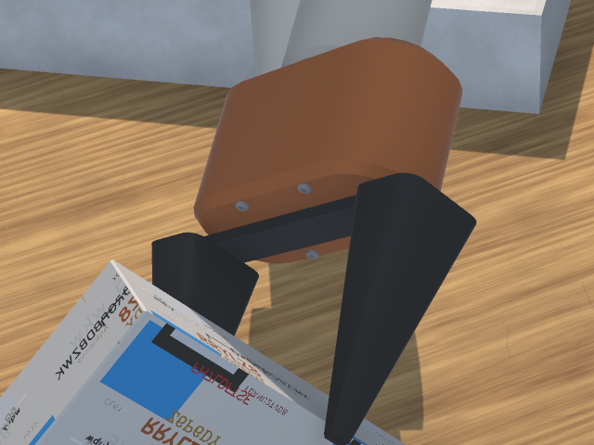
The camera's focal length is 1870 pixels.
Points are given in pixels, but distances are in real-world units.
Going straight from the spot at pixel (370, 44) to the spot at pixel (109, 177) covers 55 cm.
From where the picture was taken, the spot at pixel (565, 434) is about 99 cm away.
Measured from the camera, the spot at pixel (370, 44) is 69 cm away.
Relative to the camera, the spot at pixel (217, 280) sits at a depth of 73 cm.
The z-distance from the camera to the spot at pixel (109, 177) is 122 cm.
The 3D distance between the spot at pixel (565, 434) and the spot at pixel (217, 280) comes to 33 cm.
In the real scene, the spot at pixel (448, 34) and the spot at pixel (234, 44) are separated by 15 cm, point to point.
